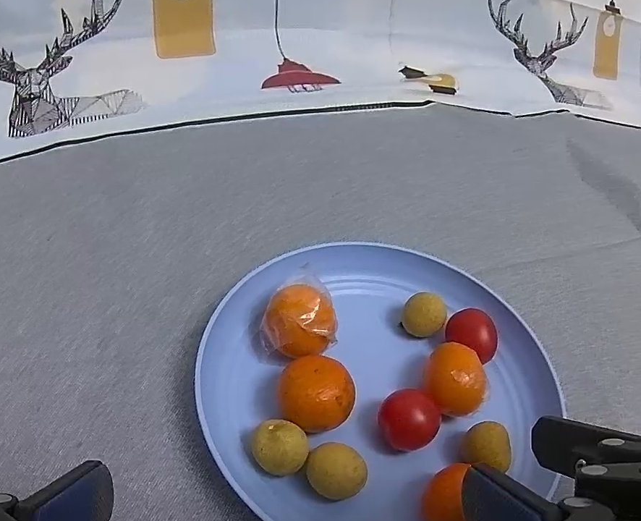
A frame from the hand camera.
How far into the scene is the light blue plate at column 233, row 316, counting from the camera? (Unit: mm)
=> 284 millimeters
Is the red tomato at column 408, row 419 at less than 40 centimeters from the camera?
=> Yes
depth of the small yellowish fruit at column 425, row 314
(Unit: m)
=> 0.308 meters
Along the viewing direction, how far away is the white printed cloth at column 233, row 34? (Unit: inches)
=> 20.9 inches
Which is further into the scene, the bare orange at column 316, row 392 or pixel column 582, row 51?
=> Pixel column 582, row 51
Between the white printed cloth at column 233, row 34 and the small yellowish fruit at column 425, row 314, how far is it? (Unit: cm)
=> 38.2 centimeters
